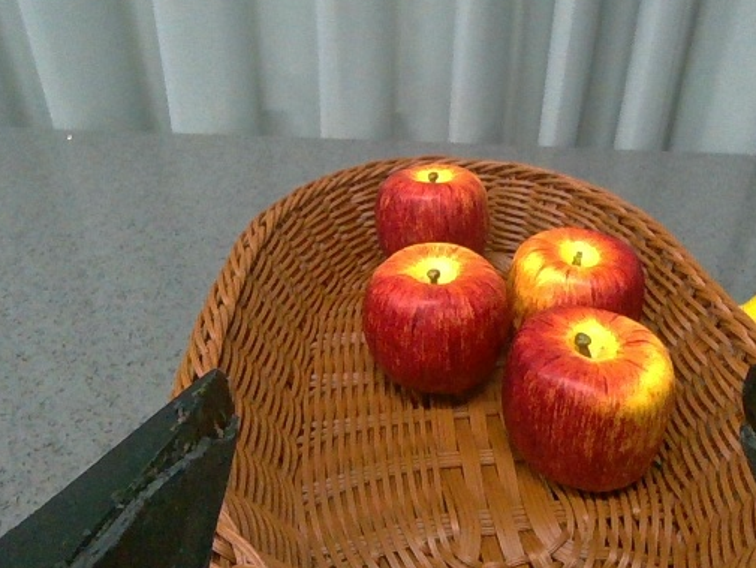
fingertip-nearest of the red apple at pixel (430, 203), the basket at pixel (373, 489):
The basket.
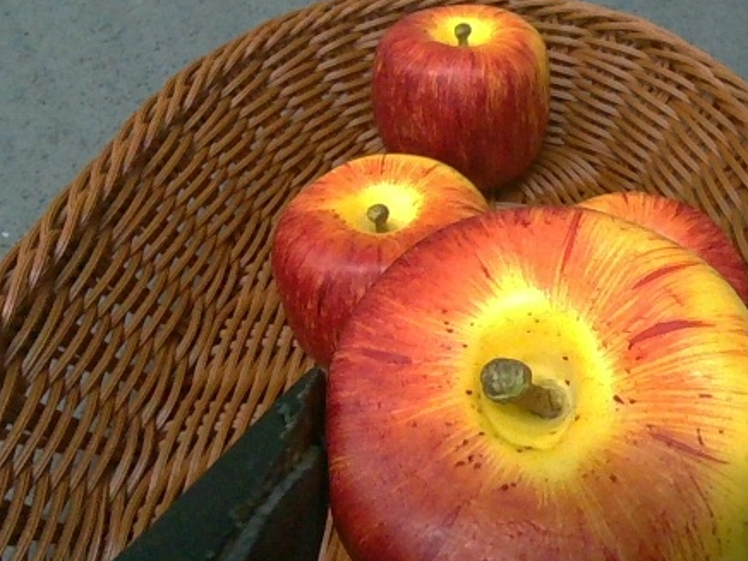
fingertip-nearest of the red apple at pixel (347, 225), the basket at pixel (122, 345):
The red apple.
